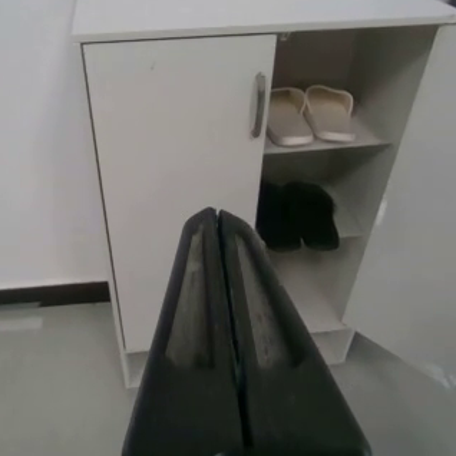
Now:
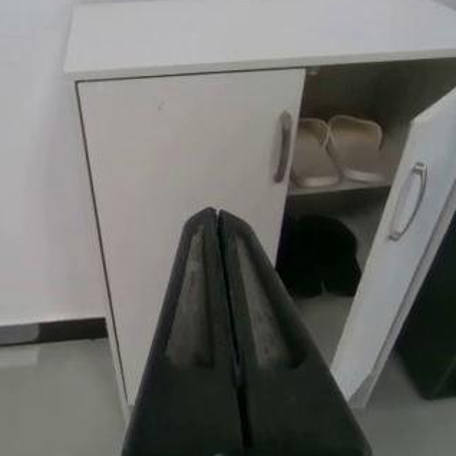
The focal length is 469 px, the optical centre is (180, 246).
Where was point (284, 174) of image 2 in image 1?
[260, 130]
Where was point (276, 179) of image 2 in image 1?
[253, 135]
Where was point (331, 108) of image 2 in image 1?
[310, 80]
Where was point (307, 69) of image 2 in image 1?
[278, 35]
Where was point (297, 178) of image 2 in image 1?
[274, 137]
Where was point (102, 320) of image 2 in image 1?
[105, 284]
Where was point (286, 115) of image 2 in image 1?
[260, 76]
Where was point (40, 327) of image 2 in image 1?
[45, 291]
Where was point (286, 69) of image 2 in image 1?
[260, 35]
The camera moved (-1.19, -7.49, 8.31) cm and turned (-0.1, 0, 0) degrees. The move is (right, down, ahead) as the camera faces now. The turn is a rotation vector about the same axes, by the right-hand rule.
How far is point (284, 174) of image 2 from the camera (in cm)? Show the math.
In image 1: (260, 130)
Lens distortion: small
Corrected for the turn = (260, 130) rotated by (0.1, 0, 0) degrees = (260, 129)
Shift in y = 129 - 174 = -45 px
Pixels from centre = 129 - 246 = -117 px
Depth = (focal length * move down - pixels from centre * move ahead) / shift = (469 * (-7.49) - (-117) * 8.31) / (-45) = (-3512.81 - (-972.27)) / (-45) = -2540.54 / (-45) = 56.5 cm
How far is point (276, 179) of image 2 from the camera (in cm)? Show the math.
In image 1: (253, 135)
Lens distortion: small
Corrected for the turn = (253, 135) rotated by (0.1, 0, 0) degrees = (253, 134)
Shift in y = 134 - 179 = -45 px
Pixels from centre = 134 - 246 = -112 px
Depth = (focal length * move down - pixels from centre * move ahead) / shift = (469 * (-7.49) - (-112) * 8.31) / (-45) = (-3512.81 - (-930.72)) / (-45) = -2582.09 / (-45) = 57.4 cm
